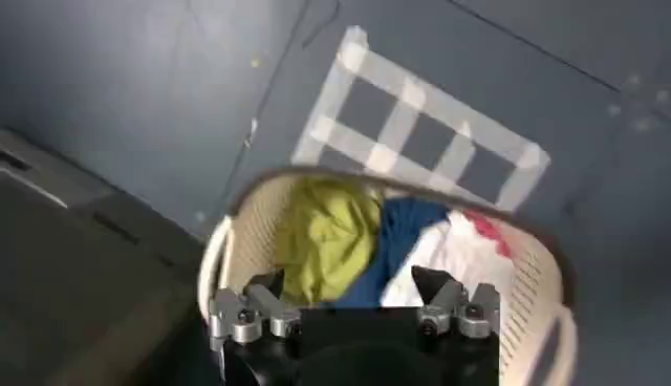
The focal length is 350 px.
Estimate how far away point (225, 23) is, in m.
0.559
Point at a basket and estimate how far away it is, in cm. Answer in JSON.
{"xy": [241, 247], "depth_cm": 44.4}
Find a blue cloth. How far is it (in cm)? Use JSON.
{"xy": [411, 213], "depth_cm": 54.9}
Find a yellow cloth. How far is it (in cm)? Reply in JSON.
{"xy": [329, 226], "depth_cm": 49.3}
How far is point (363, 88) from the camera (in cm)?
56.2
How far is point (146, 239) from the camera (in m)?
0.557
